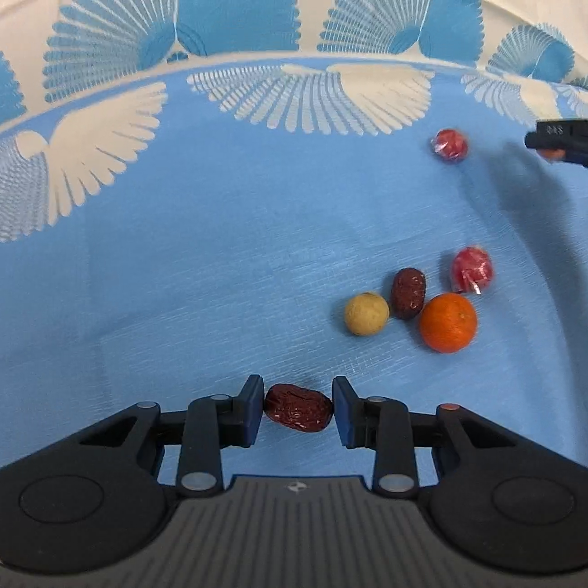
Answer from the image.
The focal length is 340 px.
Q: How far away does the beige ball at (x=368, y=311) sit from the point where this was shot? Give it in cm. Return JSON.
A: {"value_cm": 18.6}
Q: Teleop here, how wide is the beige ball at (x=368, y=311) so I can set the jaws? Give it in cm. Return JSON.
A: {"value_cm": 2.6}
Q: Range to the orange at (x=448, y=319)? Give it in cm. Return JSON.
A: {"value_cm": 18.2}
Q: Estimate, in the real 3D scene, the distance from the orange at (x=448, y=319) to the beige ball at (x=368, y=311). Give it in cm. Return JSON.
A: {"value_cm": 4.9}
